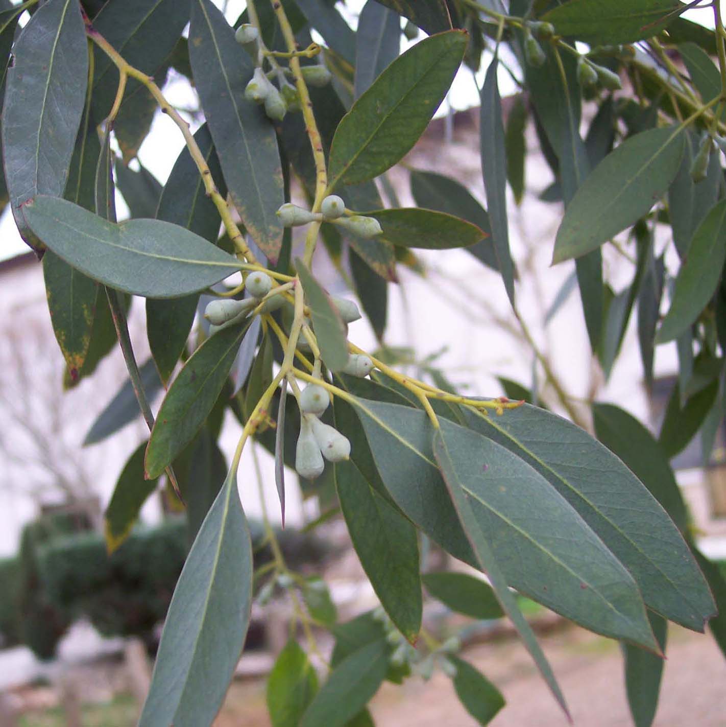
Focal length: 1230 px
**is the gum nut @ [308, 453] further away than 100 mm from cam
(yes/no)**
yes

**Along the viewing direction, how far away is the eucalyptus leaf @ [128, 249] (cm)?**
around 31.7 cm

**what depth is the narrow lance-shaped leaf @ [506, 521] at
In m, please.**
around 0.296 m

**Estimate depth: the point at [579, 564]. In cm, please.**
around 28.7 cm

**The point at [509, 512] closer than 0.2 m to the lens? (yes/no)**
no

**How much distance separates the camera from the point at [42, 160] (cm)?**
around 35.4 cm

